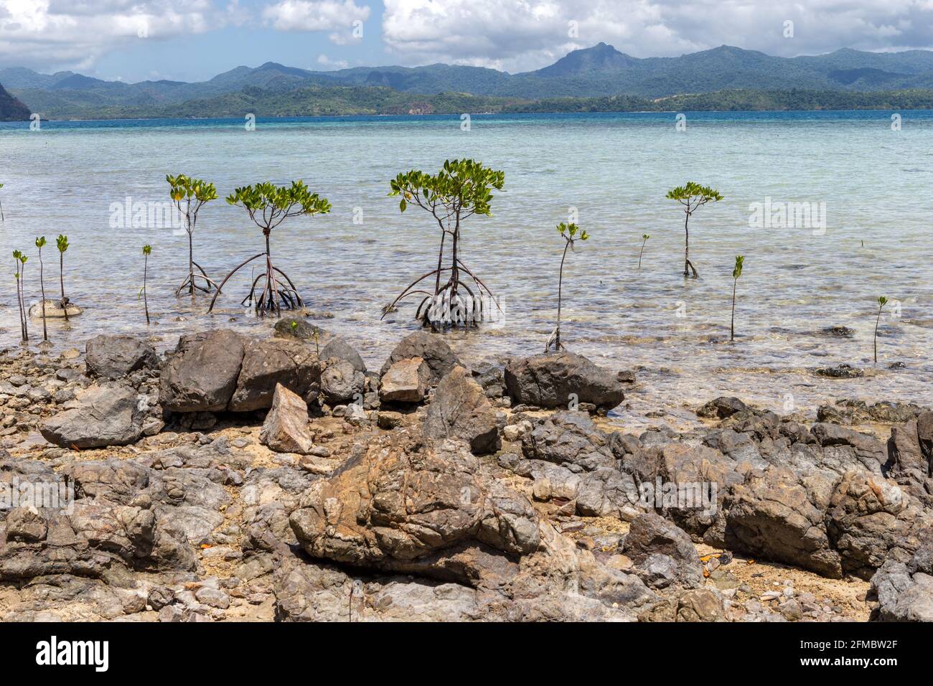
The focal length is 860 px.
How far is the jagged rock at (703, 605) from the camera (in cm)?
630.9
